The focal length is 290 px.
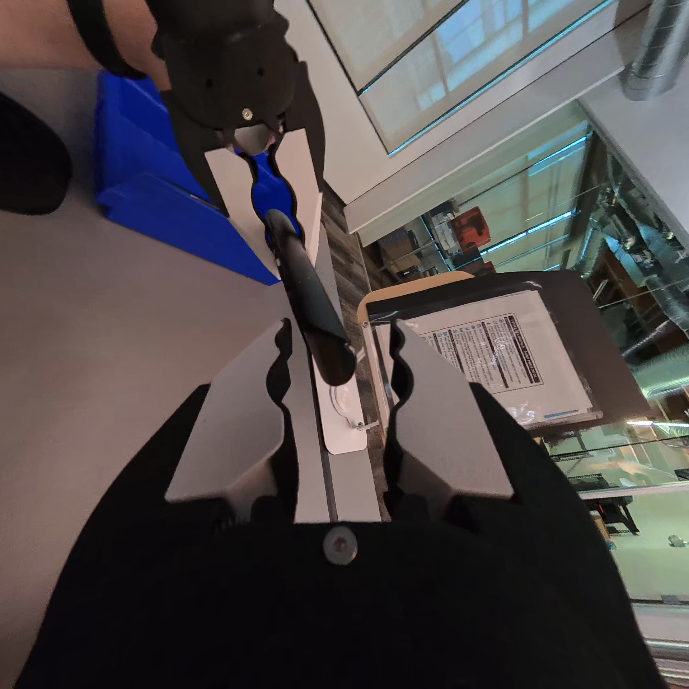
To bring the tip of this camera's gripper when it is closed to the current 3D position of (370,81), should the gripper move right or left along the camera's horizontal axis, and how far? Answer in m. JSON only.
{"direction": "right", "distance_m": 0.228}

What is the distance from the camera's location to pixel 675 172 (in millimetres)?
2138

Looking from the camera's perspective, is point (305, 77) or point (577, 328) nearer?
point (305, 77)

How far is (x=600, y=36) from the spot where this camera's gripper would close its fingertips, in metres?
4.133

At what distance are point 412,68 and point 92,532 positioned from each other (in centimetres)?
350.6

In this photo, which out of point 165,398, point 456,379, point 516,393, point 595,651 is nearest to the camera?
point 595,651

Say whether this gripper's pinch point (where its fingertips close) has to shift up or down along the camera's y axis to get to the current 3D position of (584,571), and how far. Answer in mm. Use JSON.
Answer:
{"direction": "down", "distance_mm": 53}

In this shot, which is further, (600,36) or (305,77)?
(600,36)

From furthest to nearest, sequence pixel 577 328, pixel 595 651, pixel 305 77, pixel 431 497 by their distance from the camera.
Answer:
1. pixel 577 328
2. pixel 305 77
3. pixel 431 497
4. pixel 595 651

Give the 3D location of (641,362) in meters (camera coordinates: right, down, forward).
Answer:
(4.808, 0.287, 4.674)

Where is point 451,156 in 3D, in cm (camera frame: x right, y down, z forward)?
(111.2, -195.0, 300.1)

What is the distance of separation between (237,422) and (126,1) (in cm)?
29.9

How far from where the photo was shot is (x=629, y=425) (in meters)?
4.366

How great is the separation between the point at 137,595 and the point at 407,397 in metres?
0.070

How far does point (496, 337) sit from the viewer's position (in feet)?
1.603

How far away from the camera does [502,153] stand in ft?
9.950

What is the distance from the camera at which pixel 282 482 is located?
7.5cm

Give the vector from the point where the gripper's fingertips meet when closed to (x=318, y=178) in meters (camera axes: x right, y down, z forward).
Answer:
(-0.017, -0.108, 0.058)

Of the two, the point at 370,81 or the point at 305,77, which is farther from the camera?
the point at 370,81

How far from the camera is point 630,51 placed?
2341 millimetres

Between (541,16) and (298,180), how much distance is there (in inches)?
146.11

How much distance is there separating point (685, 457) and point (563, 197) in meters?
3.713

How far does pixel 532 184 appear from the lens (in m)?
4.025

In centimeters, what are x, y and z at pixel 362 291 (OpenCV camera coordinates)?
(19.7, -59.1, 320.3)

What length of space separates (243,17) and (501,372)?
495 millimetres

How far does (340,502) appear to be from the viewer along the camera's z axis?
0.520m

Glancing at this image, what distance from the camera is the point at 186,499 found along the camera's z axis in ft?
0.201
